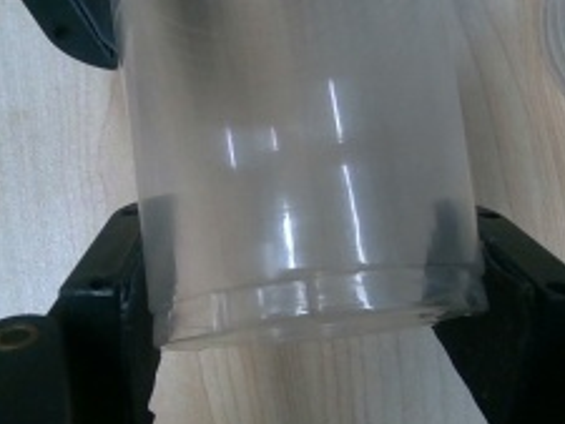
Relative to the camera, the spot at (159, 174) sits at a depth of 7.8 cm.
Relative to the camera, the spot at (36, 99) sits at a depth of 16.7 cm.
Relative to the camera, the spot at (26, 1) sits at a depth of 9.3 cm.
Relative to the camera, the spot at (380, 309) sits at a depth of 7.1 cm.
